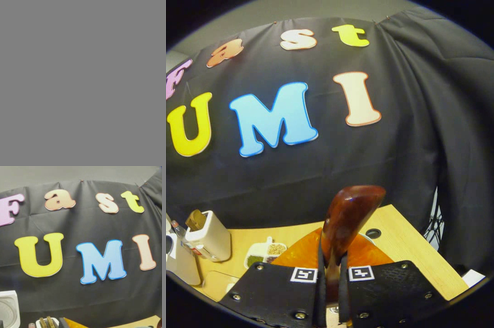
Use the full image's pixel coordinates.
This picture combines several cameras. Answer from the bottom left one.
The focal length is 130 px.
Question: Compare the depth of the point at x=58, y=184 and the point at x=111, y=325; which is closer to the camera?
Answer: point at x=111, y=325

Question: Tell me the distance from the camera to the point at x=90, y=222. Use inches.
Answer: 35.8

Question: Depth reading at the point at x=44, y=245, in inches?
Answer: 32.3

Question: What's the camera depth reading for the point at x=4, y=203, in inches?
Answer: 34.4

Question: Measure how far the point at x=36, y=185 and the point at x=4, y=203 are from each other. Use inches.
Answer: 13.9

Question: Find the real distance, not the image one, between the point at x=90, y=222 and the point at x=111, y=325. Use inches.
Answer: 34.7

